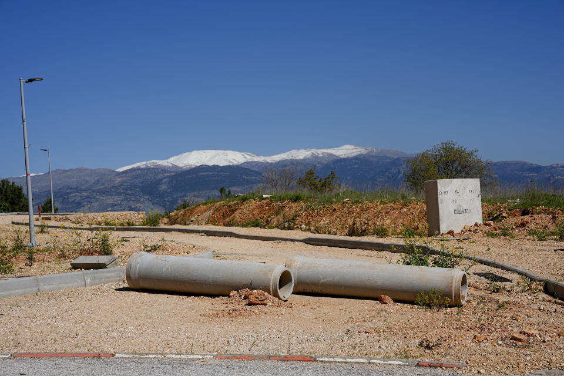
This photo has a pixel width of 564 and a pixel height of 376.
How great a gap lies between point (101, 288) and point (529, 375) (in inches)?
280

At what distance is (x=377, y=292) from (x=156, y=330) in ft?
10.9

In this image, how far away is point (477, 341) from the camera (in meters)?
5.38

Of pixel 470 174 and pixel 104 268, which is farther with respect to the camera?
pixel 470 174

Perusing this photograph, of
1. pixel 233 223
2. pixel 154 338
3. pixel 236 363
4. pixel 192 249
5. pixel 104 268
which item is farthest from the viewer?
pixel 233 223

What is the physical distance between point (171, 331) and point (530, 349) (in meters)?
4.16

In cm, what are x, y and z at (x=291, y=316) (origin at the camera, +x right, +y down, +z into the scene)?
(14, 181, 682)

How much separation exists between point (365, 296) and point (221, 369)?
3.34 meters

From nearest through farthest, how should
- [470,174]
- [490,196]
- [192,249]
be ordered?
1. [192,249]
2. [490,196]
3. [470,174]

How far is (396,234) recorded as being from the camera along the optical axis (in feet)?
58.1

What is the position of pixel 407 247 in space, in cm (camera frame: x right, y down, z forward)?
(252, 119, 978)

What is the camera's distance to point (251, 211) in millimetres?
25250

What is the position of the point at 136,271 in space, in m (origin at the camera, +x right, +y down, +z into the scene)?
(-2.53, 1.45, 8.46)

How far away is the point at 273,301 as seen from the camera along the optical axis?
294 inches

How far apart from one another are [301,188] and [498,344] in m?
22.7

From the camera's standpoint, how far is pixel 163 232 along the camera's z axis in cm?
2131

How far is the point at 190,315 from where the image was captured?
7.02m

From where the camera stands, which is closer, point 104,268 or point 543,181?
point 104,268

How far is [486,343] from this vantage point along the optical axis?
17.5 feet

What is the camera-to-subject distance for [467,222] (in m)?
16.1

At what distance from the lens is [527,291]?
787 centimetres

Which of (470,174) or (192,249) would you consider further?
(470,174)

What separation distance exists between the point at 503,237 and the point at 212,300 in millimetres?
10048
